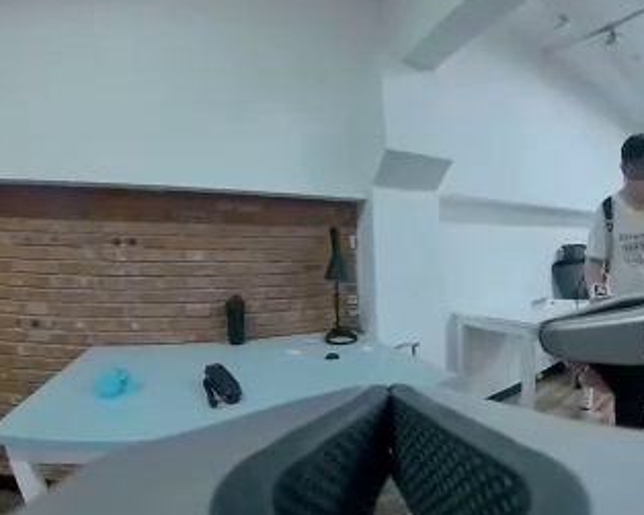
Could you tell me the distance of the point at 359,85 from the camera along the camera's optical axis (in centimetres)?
152.8

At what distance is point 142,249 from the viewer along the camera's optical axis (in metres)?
1.326

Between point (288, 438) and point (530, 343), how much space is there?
162.8 centimetres

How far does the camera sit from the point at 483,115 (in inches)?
72.81

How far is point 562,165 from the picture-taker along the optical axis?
2151mm

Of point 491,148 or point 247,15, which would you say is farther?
point 491,148

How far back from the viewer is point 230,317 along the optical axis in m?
1.357

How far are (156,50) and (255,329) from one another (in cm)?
136.7

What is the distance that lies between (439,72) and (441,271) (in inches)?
53.00

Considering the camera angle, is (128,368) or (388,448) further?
(128,368)

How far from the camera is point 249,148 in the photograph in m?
1.348

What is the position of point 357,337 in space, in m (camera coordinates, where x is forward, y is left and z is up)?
(1.373, -0.154, -0.361)

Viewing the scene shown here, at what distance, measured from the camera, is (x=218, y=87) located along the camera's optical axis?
4.267 ft

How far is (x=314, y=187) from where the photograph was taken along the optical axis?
1445 mm

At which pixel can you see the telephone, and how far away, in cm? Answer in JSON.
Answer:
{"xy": [220, 382], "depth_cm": 82.3}

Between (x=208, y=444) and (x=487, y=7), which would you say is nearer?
(x=208, y=444)

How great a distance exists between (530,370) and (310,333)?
3.696ft

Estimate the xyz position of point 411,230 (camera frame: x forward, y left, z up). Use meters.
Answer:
(1.528, -0.453, 0.135)
